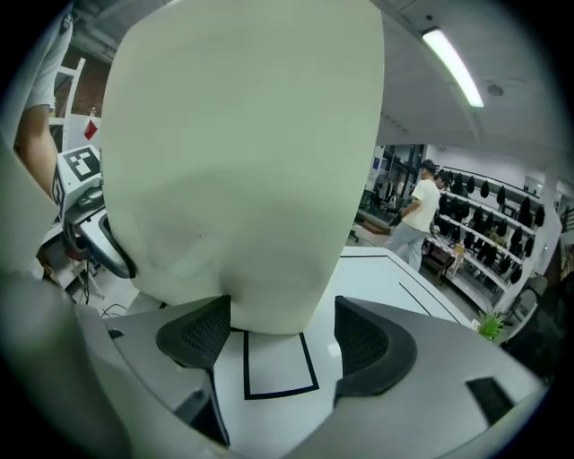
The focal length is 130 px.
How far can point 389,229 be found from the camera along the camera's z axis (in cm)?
321.0

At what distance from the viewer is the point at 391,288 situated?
0.233 meters

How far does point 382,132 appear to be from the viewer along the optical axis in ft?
8.936

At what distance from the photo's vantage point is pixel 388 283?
0.805ft

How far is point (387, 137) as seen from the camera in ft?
9.243
